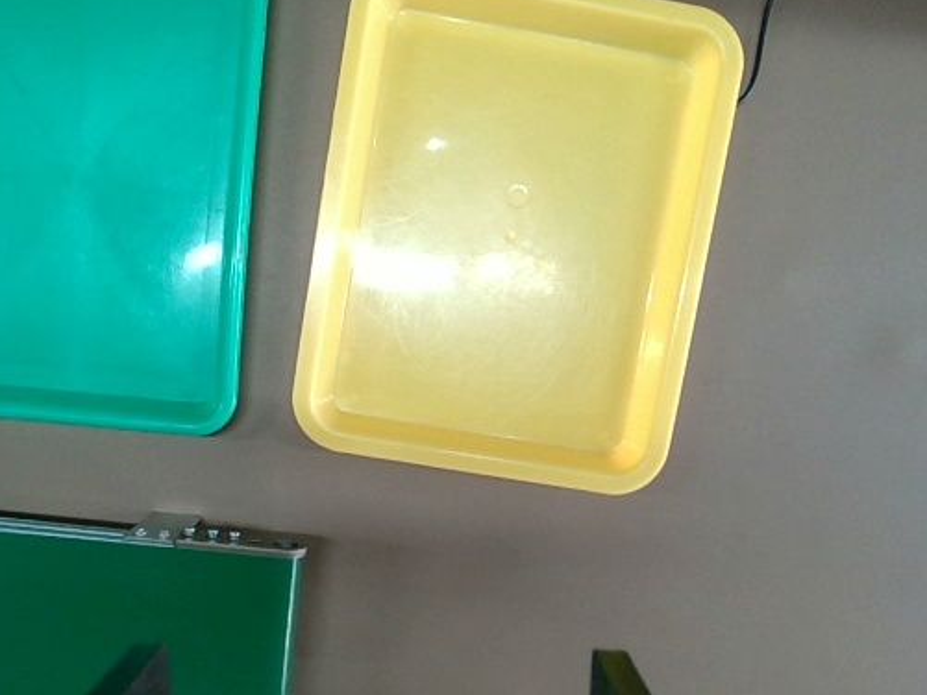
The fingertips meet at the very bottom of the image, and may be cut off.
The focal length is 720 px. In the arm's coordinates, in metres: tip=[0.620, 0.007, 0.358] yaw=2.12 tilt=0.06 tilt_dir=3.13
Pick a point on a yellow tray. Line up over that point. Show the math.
Yellow tray: pixel (526, 161)
Where the gripper would land: (399, 457)
Gap right in the picture ≈ 0.093 m
Gap up in the picture ≈ 0.207 m
Picture right, in the arm's axes = (cos(yaw), sin(yaw)) = (cos(2.12), sin(2.12)) = (-0.522, 0.853)
Picture up, in the arm's axes = (-sin(yaw), cos(yaw)) = (-0.853, -0.522)
Move = gap right * picture right + gap up * picture up = 0.093 * (-0.522, 0.853) + 0.207 * (-0.853, -0.522) = (-0.225, -0.029) m
New position = tip + move = (0.620, 0.007) + (-0.225, -0.029) = (0.395, -0.022) m
Length of the move = sqrt((-0.225)^2 + (-0.029)^2) = 0.227 m
Already lined up (within 0.02 m)? 0.227 >= 0.02, so no
